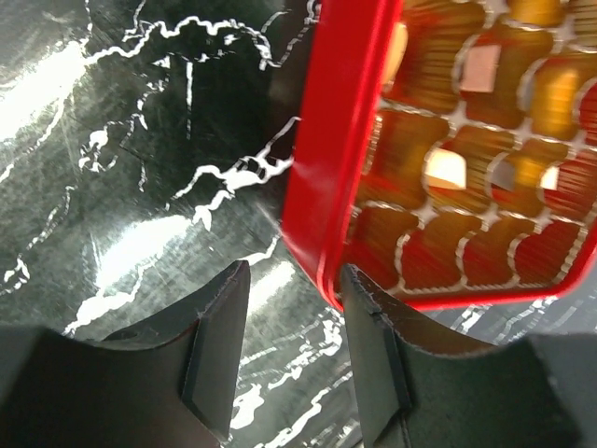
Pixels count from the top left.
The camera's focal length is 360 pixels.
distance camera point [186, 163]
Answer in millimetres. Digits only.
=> 170
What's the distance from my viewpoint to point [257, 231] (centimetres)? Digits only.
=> 19.8
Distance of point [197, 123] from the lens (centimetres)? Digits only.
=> 16.5
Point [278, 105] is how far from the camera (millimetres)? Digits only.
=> 175
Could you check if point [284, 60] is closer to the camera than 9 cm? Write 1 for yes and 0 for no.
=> 0
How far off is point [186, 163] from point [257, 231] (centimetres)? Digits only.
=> 5.2
